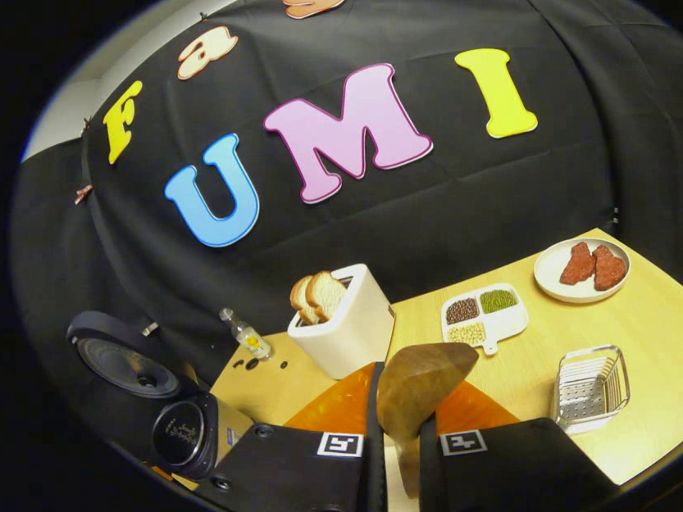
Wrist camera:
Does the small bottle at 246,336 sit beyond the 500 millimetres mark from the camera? Yes.
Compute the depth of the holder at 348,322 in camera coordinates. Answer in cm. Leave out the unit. 42.4
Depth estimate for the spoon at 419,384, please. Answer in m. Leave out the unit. 0.074
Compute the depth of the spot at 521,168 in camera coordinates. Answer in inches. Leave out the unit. 21.5
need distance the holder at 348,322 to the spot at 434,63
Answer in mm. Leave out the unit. 722
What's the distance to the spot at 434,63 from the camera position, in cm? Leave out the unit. 47.0
